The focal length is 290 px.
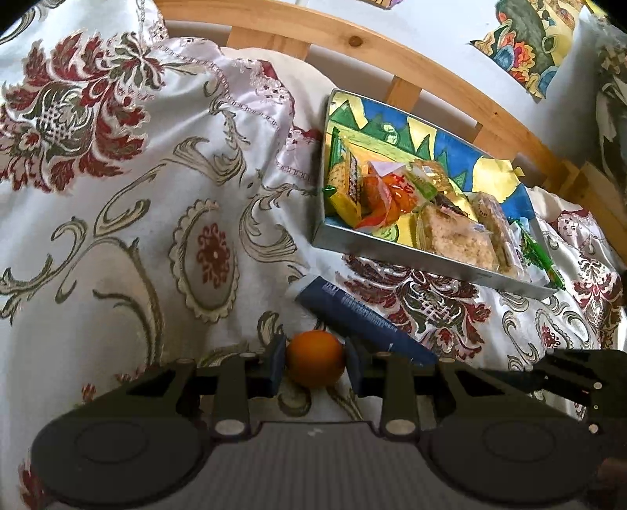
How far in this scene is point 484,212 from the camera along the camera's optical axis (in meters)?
0.33

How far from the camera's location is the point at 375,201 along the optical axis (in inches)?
9.60

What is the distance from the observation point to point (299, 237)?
249mm

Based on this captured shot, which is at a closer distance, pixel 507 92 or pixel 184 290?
pixel 184 290

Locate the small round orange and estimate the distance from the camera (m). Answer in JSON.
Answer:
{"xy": [314, 363], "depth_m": 0.138}

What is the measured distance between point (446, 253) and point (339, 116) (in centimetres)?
23.1

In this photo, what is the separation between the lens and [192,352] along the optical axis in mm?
124

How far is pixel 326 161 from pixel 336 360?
0.19 m

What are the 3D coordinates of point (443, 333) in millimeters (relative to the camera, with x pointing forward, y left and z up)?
(218, -104, -50)

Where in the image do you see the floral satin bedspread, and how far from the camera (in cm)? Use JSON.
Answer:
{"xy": [118, 243], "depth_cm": 11.4}

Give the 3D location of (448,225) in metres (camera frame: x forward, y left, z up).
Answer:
(0.293, -0.145, 0.051)

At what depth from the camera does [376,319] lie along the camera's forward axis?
0.19 meters

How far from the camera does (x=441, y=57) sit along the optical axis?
378mm

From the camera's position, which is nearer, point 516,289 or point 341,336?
point 341,336

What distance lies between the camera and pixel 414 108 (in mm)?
402

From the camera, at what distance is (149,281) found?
0.12 m

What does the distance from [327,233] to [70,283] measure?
0.613ft

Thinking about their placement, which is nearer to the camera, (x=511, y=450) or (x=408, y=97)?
(x=511, y=450)

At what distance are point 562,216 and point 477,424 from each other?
1.743ft
